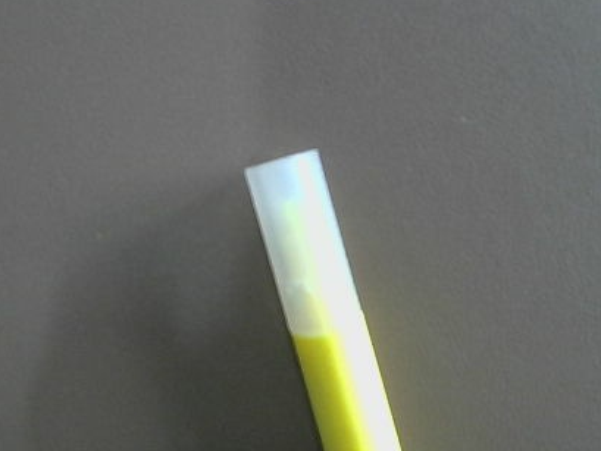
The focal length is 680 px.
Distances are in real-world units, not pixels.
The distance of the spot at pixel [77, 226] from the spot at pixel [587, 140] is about 11.1 cm.
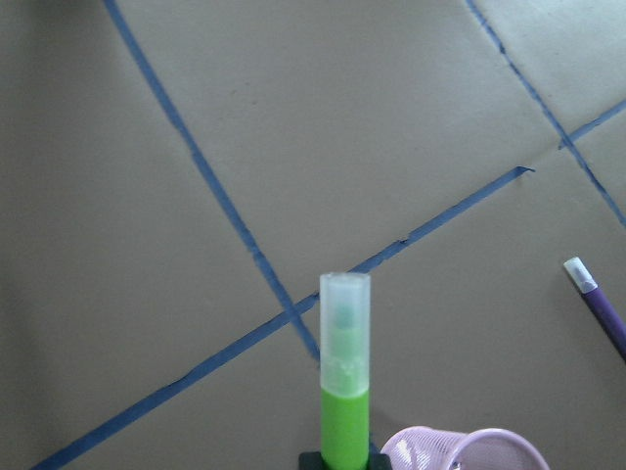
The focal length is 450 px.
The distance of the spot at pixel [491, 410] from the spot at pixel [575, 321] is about 14.0 cm.
